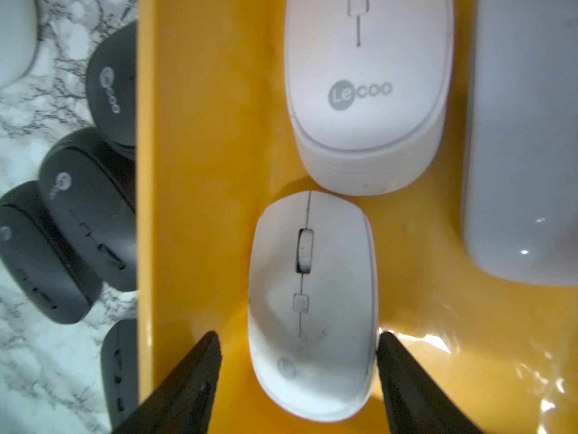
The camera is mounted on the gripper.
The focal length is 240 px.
Check whether the distance from the camera to the small white mouse at column 313, row 301 exceeds 0.05 m. (Y/N)
Y

The small white mouse at column 313, row 301 and the yellow storage box at column 194, row 187: distance?
0.057 m

What distance separates the surface at column 441, row 85 from the surface at column 313, row 353?
0.094 m

If I'm looking through this camera, how far away is the yellow storage box at column 194, row 187?
0.084 m

The surface at column 129, row 351 and the surface at column 534, row 307: which one is nearer to the camera?
the surface at column 534, row 307

